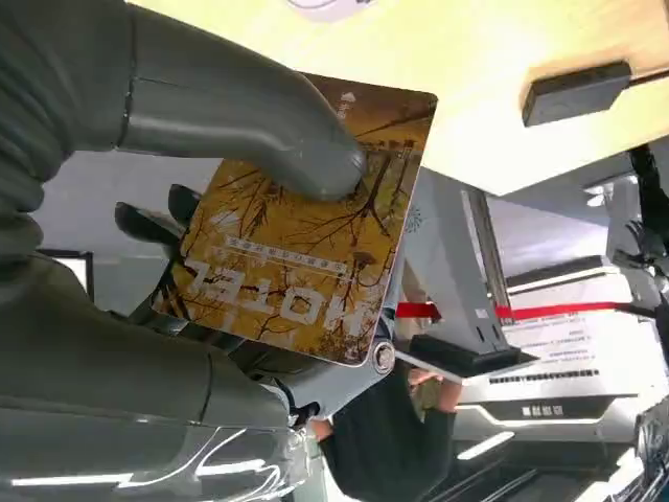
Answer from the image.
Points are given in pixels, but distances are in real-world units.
Straight-line distance, the point at (381, 78) to the point at (596, 72): 16 cm.
In camera coordinates, the point at (339, 72) has a depth of 28 cm.
Judging by eye, the point at (596, 72) is 32 cm from the camera.
Looking through the camera, the point at (381, 78) is about 30 cm away.
The point at (412, 338) sits 145 cm from the camera.
